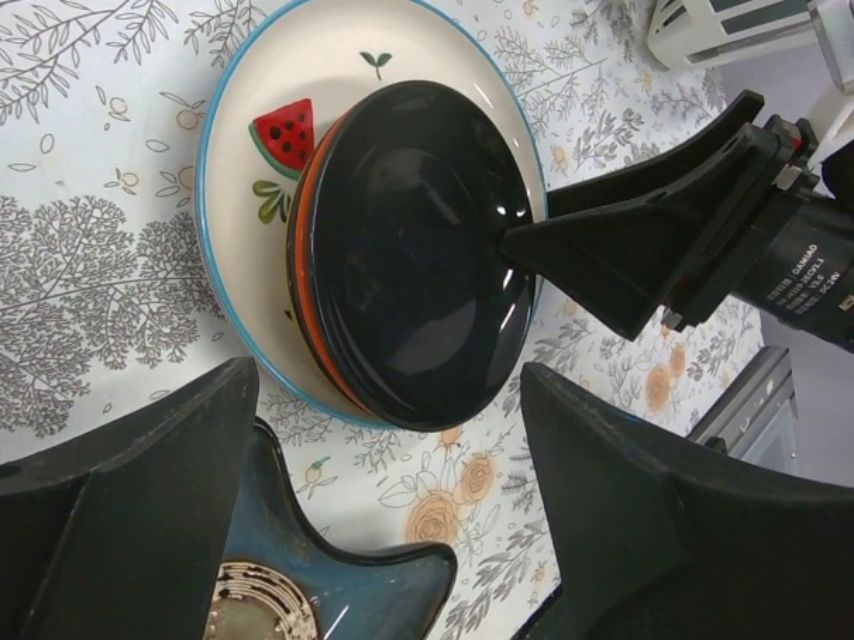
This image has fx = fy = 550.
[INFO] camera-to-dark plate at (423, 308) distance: 0.252 m
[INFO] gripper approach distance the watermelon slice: 0.123 m
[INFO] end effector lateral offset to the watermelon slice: 0.046 m to the left
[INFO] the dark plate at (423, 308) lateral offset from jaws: 0.015 m to the right
